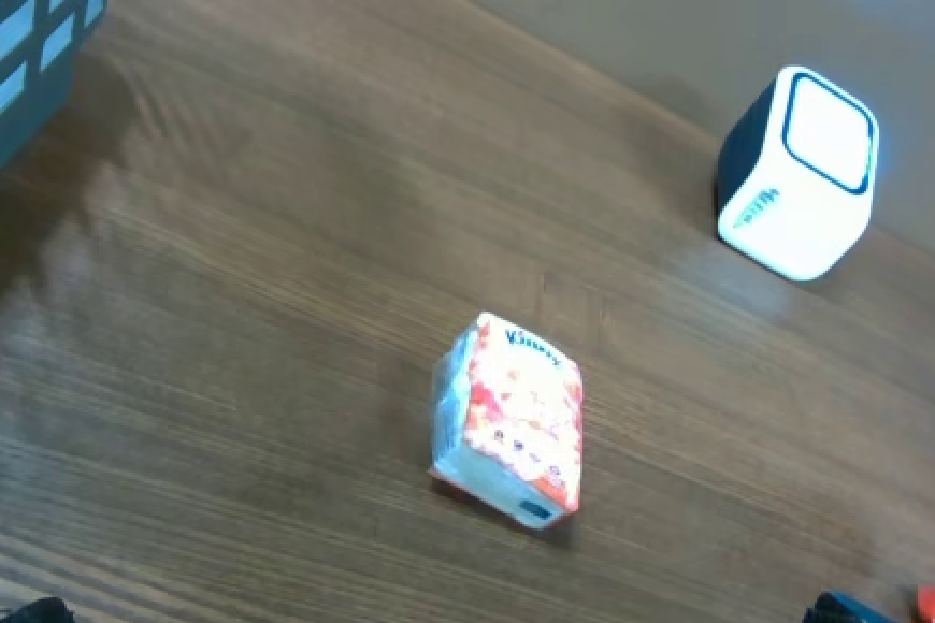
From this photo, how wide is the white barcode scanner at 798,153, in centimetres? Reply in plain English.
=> Width-wise, the white barcode scanner at 798,153 comes in at 11.4 cm.
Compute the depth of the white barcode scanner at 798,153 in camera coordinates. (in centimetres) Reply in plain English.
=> The range from the camera to the white barcode scanner at 798,153 is 44.9 cm.
